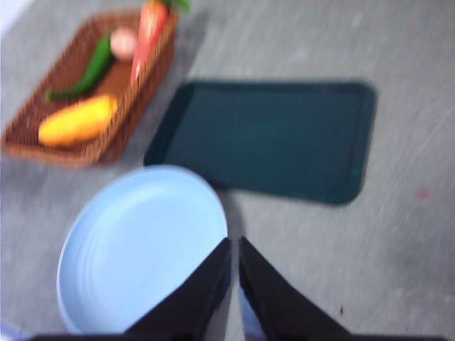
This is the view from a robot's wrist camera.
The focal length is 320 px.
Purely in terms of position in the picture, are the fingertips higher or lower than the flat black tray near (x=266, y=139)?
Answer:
Lower
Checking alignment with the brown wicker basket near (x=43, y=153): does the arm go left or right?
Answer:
Left
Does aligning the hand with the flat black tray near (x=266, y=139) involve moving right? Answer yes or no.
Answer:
Yes
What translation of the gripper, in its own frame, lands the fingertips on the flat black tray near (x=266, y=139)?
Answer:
Right: 4.0 centimetres, down: 3.2 centimetres and forward: 26.1 centimetres
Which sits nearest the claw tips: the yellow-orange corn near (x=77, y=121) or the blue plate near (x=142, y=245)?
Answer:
The blue plate
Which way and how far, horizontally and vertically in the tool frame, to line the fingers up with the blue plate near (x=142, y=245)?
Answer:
Left: 10.3 centimetres and down: 14.0 centimetres
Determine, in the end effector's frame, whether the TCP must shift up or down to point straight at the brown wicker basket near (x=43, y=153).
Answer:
Down
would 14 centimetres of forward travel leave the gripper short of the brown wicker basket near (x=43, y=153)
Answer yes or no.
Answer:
Yes
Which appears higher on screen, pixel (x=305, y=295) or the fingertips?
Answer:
The fingertips
